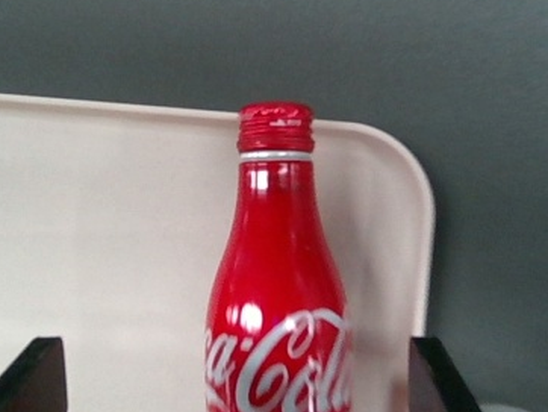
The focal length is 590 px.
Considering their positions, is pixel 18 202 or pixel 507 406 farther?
pixel 18 202

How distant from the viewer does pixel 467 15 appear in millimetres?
240

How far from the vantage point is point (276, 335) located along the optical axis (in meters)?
0.197

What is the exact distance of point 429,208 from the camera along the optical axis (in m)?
0.233

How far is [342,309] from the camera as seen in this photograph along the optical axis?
0.691 ft

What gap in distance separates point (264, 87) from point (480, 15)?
0.097 m

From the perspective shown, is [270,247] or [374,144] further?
[374,144]

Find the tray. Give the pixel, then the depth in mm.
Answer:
(3,238), 269 mm

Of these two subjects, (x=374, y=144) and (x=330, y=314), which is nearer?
(x=330, y=314)

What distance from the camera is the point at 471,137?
0.787ft

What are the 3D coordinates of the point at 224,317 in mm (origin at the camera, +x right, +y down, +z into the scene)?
(-17, 38, 204)

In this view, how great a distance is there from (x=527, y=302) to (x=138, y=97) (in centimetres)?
18.5

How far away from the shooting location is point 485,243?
0.783 ft

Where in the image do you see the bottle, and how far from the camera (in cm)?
(277, 297), 19.9 cm

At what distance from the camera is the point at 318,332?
0.200 meters

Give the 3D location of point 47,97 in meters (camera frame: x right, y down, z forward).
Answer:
(-0.106, -0.051, 0.267)

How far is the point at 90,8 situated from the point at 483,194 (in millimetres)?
195

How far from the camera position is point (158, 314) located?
257 mm
